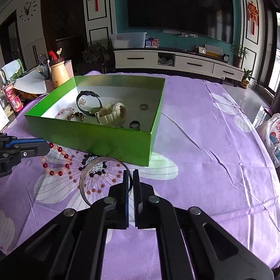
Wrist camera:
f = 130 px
farther from camera: the purple flowered tablecloth located at [208, 150] or the spot at [89, 188]?
purple flowered tablecloth located at [208, 150]
Which is closer: the spot at [233, 95], the spot at [59, 43]?
spot at [233, 95]
The spot at [224, 216] or the spot at [233, 132]: which one is farther away from the camera?
spot at [233, 132]
What is the distance between the camera and the spot at [173, 114]? Give it in millimeters.
313
